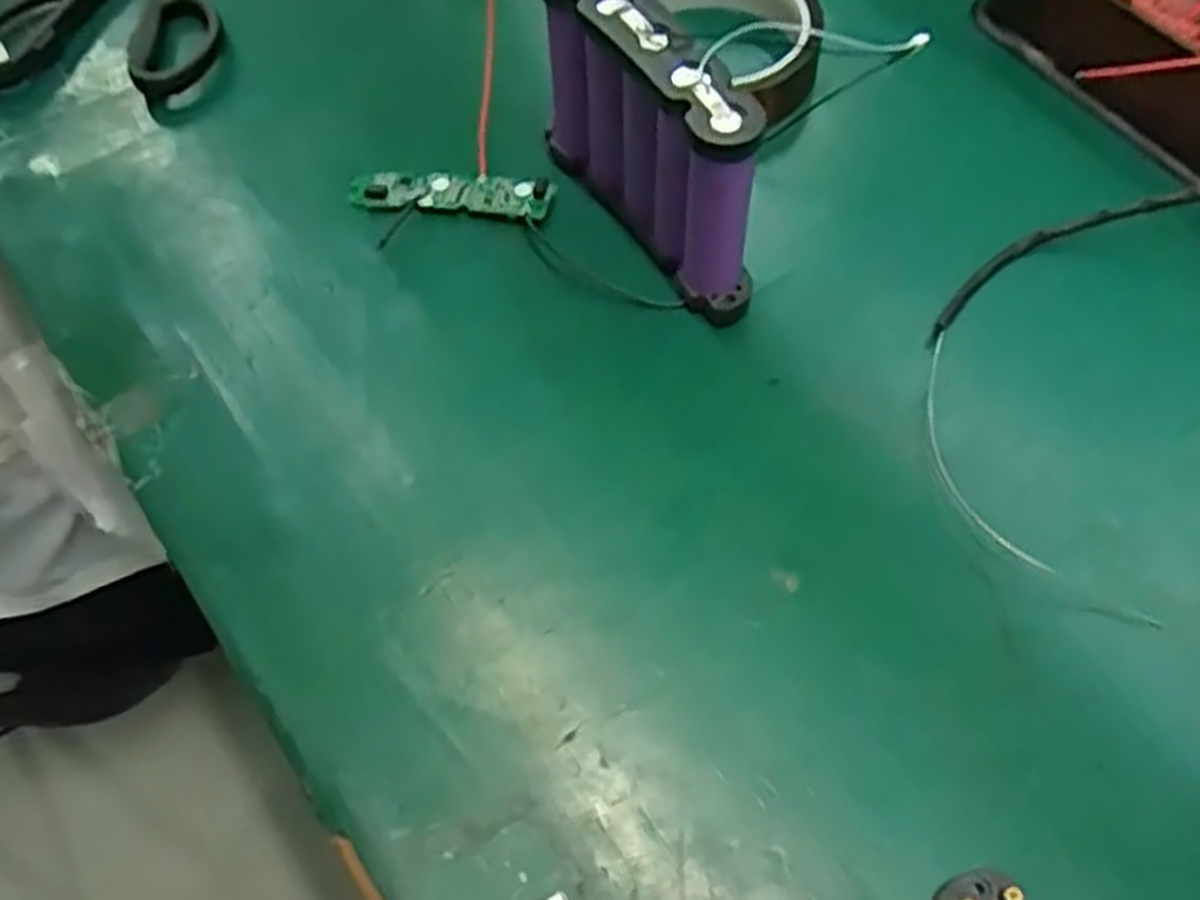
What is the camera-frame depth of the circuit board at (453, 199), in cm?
38.0
